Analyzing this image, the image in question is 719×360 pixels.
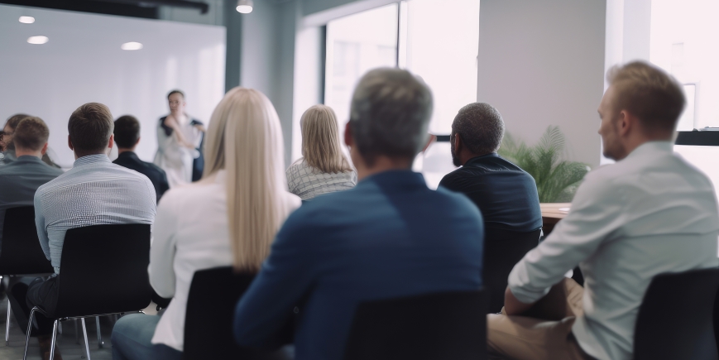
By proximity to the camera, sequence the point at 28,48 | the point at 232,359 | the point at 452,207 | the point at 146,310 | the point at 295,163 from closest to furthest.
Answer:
1. the point at 452,207
2. the point at 232,359
3. the point at 295,163
4. the point at 146,310
5. the point at 28,48

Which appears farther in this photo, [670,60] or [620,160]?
[670,60]

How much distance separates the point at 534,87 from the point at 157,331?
438 cm

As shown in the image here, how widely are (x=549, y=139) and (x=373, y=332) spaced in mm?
4451

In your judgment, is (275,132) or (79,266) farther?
(79,266)

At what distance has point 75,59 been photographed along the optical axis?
24.2 feet

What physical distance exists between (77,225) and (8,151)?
7.54 ft

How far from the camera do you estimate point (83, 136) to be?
2.55 m

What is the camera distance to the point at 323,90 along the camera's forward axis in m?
8.60

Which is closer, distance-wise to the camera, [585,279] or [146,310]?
[585,279]

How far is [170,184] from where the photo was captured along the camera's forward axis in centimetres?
718

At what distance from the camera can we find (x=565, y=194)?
4.87 metres

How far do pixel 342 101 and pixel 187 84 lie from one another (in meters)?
1.94

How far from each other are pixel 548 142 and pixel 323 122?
9.42ft

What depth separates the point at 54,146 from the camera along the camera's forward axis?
23.8ft

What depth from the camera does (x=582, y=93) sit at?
16.7ft

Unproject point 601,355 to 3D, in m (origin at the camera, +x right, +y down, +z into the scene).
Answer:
(0.59, 0.43, 1.65)

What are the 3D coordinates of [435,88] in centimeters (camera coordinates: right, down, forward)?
(80, -97, 715)

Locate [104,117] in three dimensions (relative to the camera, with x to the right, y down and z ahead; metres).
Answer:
(-1.02, -0.25, 2.63)

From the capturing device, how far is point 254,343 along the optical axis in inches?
50.1

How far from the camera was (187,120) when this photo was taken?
7560mm

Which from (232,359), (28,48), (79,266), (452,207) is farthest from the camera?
(28,48)

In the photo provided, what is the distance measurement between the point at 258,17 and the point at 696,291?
765 cm
